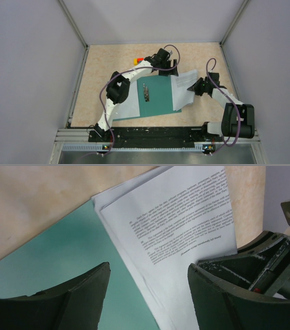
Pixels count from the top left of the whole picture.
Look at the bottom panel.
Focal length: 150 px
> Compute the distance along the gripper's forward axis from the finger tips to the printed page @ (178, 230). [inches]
Something like 3.6 in.
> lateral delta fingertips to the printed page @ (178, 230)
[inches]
Roughly 1.9 in to the right.
